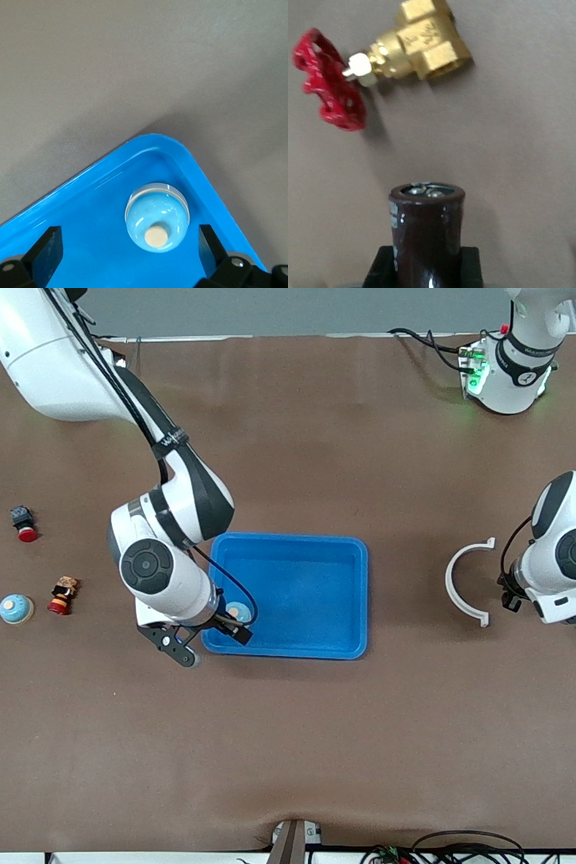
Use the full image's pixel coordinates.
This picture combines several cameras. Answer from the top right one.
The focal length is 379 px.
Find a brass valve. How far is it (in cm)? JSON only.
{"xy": [400, 57], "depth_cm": 17.3}
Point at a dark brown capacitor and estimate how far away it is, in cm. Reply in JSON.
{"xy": [424, 276], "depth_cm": 13.6}
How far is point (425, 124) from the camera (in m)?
0.201
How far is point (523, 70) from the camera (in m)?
0.184
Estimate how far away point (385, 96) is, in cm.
20.5
